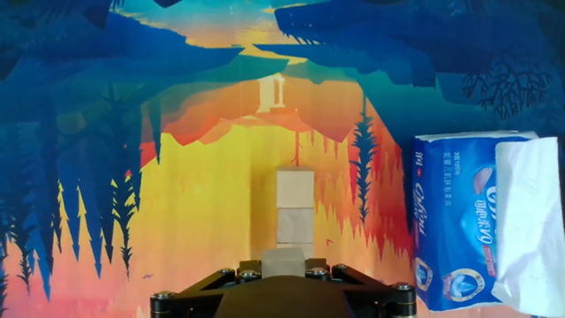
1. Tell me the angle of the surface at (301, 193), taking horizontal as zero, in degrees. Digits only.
3
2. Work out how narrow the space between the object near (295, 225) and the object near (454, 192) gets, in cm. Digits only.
8.6
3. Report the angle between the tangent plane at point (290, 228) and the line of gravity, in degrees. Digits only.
87
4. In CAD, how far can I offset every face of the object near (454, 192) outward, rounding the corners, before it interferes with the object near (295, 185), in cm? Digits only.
8.6
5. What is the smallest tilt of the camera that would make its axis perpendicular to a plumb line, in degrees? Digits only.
82
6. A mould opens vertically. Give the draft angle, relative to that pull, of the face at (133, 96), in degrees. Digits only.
90
